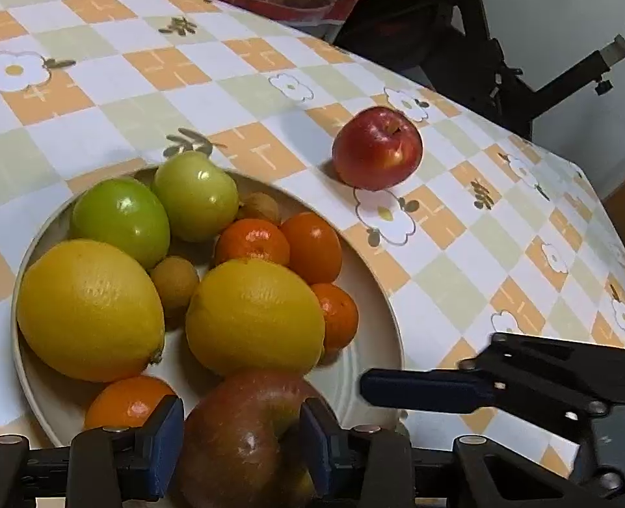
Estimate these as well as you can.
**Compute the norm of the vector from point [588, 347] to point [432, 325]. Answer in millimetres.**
Around 133 millimetres.

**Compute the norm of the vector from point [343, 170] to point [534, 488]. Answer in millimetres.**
Around 296 millimetres.

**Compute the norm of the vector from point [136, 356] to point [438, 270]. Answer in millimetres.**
Around 254 millimetres.

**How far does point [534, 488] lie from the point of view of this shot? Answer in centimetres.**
The depth is 7.6 centimetres.

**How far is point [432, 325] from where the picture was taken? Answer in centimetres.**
Depth: 32.5 centimetres.

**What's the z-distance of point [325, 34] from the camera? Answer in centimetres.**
136.5 centimetres, roughly.

